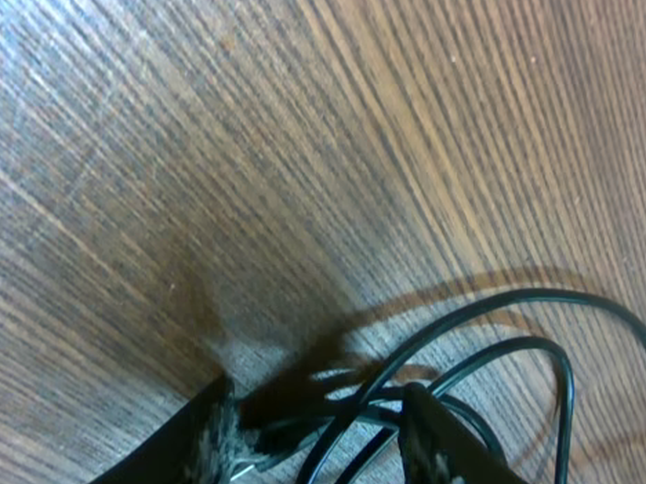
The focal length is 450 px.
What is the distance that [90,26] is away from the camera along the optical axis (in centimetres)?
6.9

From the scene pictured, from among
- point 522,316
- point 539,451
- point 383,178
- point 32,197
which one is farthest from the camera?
point 539,451

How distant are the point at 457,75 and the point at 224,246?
0.06 meters

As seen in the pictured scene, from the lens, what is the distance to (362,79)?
0.09 m

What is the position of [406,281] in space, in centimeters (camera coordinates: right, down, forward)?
(2.0, 0.9, 10.5)

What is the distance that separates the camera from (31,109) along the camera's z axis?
0.07 meters

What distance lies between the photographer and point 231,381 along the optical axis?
3.56 inches

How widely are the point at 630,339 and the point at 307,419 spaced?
112 mm

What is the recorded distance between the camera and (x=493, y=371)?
4.95 inches

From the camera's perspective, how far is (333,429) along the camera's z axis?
0.11 meters

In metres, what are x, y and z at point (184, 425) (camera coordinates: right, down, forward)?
(-0.022, 0.029, 0.070)

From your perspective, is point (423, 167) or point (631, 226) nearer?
point (423, 167)

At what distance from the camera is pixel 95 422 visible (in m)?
0.09

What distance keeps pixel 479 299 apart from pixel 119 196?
0.09 metres

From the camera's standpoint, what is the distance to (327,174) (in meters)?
0.09

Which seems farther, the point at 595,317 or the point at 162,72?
the point at 595,317

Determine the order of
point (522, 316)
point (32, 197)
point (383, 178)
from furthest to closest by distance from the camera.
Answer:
point (522, 316) > point (383, 178) > point (32, 197)

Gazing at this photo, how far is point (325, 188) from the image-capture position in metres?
0.09

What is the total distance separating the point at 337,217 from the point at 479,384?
6.9 centimetres

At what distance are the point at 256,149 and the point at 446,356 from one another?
2.89 inches

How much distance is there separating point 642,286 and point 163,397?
0.468 ft

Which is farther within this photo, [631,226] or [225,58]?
[631,226]

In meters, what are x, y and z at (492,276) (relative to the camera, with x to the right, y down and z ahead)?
(0.043, 0.009, 0.115)
